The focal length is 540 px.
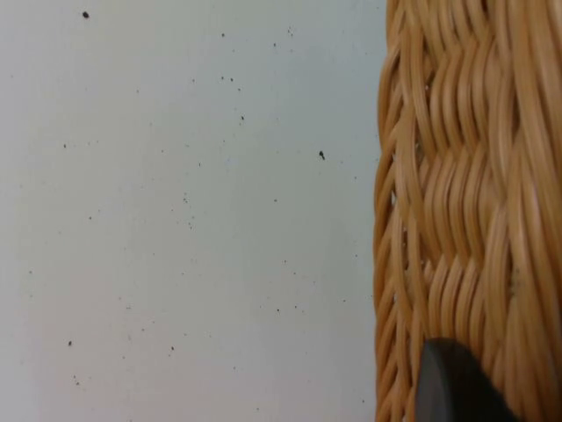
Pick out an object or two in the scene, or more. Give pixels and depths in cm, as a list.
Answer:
- basket wall (465, 202): 11.1 cm
- bare white counter (185, 212): 22.1 cm

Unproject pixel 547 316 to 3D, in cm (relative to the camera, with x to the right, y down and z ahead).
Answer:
(4.5, 1.6, 9.4)

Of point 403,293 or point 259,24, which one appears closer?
point 403,293

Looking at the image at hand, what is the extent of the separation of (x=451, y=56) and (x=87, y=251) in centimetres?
14.7

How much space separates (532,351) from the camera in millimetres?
96

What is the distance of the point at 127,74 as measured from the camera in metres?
0.215

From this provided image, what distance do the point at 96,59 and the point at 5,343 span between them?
0.359ft

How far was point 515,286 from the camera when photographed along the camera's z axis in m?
0.098

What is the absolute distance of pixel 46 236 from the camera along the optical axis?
0.195 meters

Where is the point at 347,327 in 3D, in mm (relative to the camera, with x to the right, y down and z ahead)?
(30, 50, 253)

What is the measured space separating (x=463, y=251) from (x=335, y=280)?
0.141 meters

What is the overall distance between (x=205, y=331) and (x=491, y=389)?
14.4 cm

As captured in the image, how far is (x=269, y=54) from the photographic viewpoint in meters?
0.240

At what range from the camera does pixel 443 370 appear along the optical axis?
3.99 inches

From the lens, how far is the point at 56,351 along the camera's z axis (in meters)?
0.194

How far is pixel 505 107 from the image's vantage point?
0.099m

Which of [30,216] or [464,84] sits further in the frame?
[30,216]

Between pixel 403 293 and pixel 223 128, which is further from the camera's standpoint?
pixel 223 128
